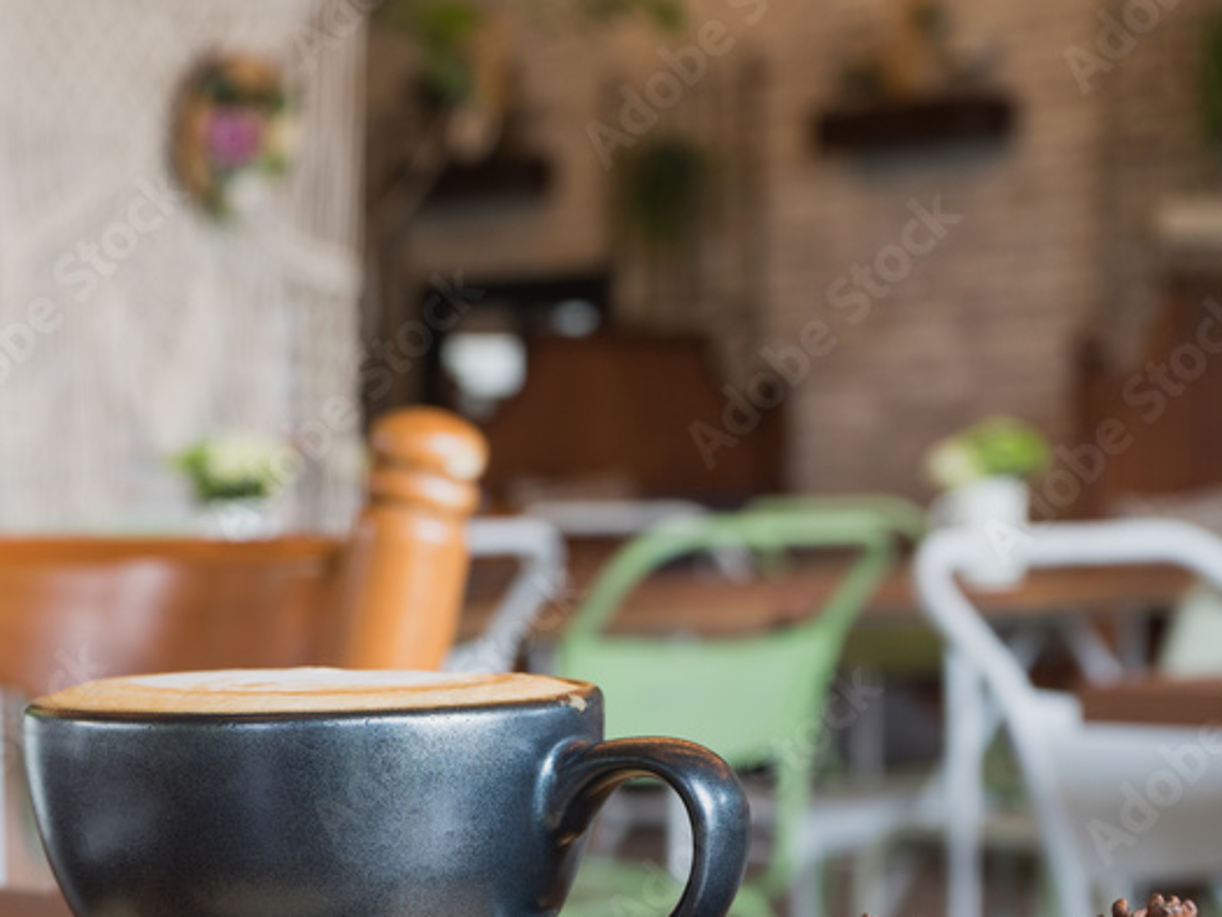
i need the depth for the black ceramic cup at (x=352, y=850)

69.2 cm

